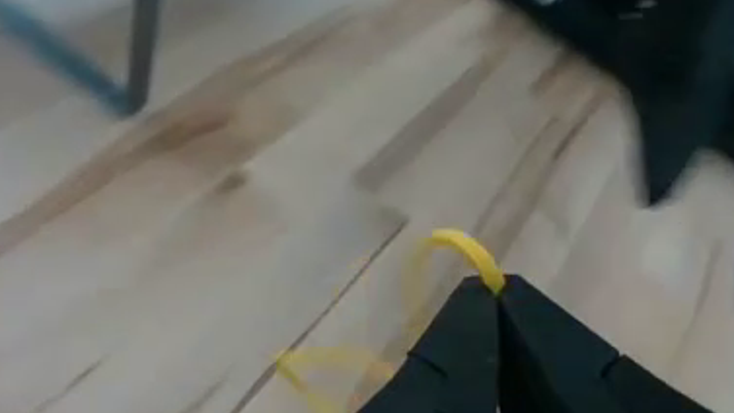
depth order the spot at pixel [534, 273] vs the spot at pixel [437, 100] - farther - The spot at pixel [437, 100]
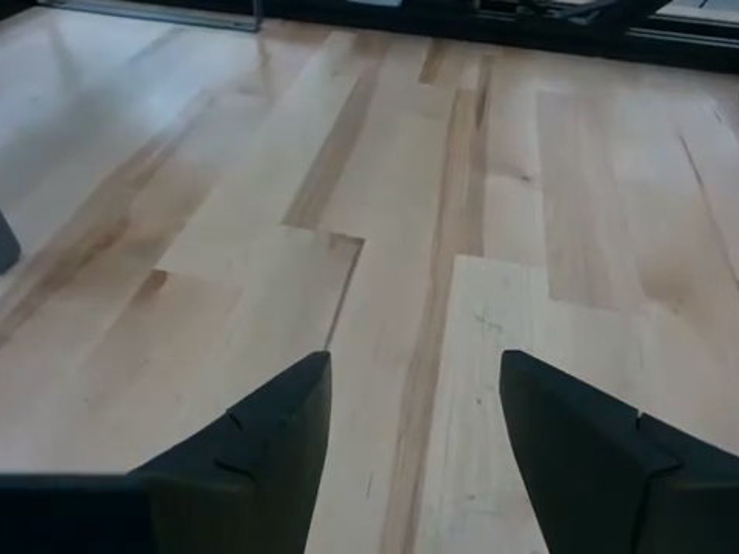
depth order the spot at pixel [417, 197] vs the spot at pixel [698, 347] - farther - The spot at pixel [417, 197]
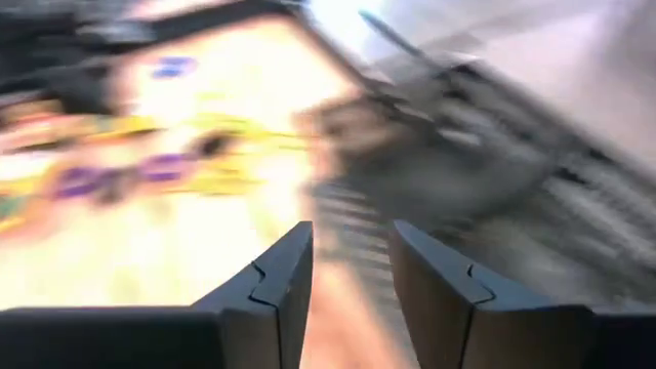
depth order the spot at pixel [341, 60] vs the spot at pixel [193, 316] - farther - The spot at pixel [341, 60]
